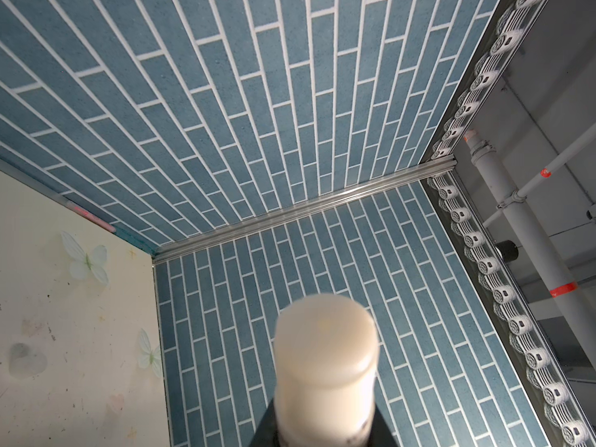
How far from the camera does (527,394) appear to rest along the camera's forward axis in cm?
58.4

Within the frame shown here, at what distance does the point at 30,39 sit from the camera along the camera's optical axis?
1.205 ft

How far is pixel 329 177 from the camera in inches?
30.06

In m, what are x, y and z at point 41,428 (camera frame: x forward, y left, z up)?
(0.367, 0.341, -0.255)

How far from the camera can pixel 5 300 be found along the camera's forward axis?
1.274 ft

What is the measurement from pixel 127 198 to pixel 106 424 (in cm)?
40.3

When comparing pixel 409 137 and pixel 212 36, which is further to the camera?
pixel 409 137

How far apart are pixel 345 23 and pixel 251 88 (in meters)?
0.175

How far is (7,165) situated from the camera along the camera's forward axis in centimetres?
48.5

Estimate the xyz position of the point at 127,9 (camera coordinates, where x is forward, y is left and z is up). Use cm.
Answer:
(36.5, 19.9, 23.4)

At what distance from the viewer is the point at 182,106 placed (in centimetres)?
48.1

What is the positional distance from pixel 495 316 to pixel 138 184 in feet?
2.968

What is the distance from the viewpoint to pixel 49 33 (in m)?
0.367

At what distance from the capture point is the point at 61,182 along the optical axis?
54.9 centimetres

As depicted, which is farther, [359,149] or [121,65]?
[359,149]

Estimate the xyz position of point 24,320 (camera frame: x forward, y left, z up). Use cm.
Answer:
(40.2, 38.0, -12.7)

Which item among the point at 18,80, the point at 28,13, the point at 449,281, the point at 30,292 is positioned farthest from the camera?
the point at 449,281

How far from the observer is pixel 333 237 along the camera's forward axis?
0.800 m

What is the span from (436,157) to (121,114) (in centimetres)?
79.7

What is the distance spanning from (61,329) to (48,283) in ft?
0.233

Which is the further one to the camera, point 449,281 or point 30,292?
point 449,281

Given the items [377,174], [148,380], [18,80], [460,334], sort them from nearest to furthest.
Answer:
[18,80], [148,380], [460,334], [377,174]

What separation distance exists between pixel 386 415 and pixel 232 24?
2.538 ft
